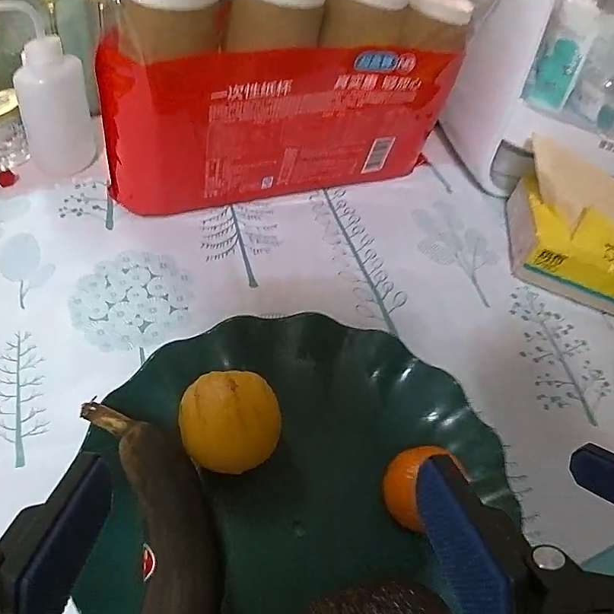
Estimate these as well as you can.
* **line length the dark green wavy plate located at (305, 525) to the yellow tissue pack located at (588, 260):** 0.305 m
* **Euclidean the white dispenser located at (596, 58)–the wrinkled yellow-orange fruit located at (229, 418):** 0.505 m
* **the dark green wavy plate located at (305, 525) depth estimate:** 0.232 m
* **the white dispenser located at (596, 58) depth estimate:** 0.325 m
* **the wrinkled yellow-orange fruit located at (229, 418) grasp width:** 0.050 m
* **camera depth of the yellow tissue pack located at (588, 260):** 0.311 m
